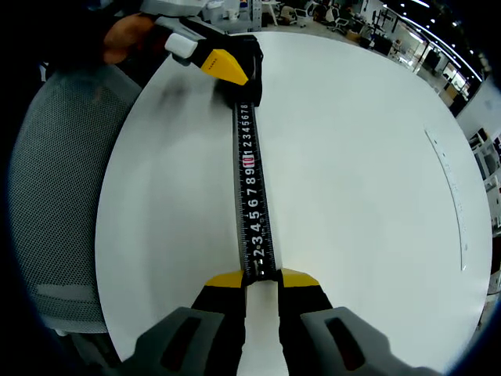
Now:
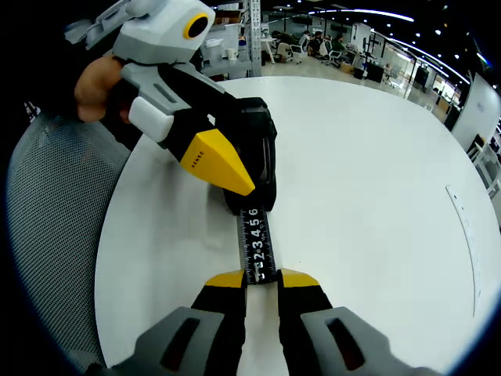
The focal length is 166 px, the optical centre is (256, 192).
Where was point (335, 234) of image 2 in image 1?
[307, 125]
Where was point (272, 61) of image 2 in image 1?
[274, 23]
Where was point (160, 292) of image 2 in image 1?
[163, 169]
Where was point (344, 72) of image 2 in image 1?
[349, 39]
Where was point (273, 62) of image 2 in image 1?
[276, 24]
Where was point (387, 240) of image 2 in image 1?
[356, 140]
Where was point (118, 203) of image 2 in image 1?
[132, 121]
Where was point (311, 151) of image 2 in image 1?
[293, 78]
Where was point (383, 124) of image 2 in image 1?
[367, 73]
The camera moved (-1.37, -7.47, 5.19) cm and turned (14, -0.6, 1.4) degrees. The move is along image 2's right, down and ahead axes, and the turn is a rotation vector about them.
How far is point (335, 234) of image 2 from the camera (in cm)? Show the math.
Same point in image 1: (307, 125)
Lens distortion: too large to triangulate
Depth ≈ 14.0 cm
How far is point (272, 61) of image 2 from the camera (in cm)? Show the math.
Same point in image 1: (274, 23)
Lens distortion: too large to triangulate
Depth ≈ 303.6 cm
